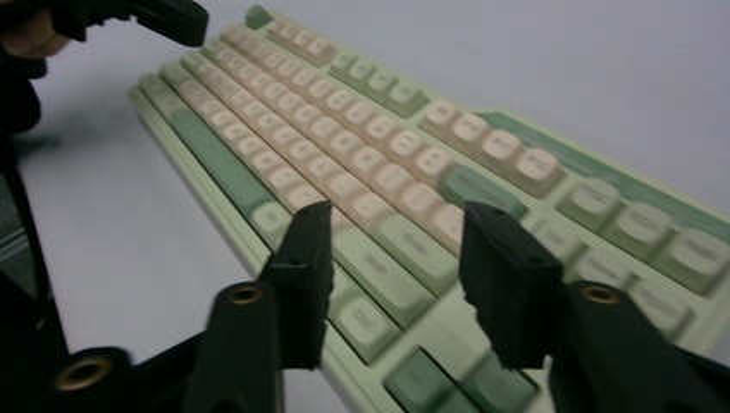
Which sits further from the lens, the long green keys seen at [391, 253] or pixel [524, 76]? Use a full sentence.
Of pixel [524, 76] and the long green keys seen at [391, 253], the more remote from the camera is pixel [524, 76].
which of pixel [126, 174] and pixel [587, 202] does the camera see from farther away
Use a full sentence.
Depth comparison of pixel [126, 174] and pixel [587, 202]: the farther is pixel [126, 174].
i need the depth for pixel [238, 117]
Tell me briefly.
The depth at pixel [238, 117] is 9.5 inches.
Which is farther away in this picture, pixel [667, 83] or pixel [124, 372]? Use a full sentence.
In terms of distance to the camera, between pixel [667, 83] and pixel [124, 372] the larger belongs to pixel [667, 83].
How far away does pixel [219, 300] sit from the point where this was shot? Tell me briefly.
Measured from the camera, pixel [219, 300] is 2.6 inches away.
